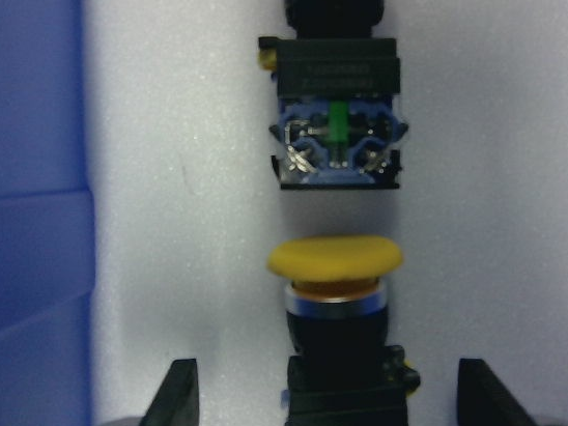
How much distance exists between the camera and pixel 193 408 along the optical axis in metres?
0.13

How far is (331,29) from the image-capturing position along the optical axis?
0.411 ft

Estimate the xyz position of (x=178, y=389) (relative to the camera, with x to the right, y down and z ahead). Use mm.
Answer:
(-28, 46, 128)

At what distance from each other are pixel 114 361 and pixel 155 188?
59 millimetres

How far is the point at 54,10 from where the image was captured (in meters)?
0.14

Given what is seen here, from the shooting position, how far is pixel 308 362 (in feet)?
0.45

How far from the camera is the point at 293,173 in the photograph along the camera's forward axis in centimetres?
12.8

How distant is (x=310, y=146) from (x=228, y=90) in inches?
1.69

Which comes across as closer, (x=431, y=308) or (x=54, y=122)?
(x=54, y=122)

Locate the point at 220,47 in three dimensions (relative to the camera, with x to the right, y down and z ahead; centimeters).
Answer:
(-2.0, -5.3, 15.3)

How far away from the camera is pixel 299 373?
0.458 feet

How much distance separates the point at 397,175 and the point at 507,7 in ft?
0.24

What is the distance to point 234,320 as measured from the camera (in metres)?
0.16

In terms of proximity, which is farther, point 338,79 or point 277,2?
point 277,2

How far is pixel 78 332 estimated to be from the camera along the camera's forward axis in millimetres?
152

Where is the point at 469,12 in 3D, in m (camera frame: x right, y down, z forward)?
(0.059, -0.064, 0.151)

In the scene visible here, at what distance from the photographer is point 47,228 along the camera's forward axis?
13.3 cm

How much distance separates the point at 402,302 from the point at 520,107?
7.5 cm

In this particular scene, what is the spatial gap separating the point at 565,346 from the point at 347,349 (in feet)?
0.27

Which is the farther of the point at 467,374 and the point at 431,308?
the point at 431,308

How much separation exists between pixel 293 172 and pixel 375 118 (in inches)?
1.02
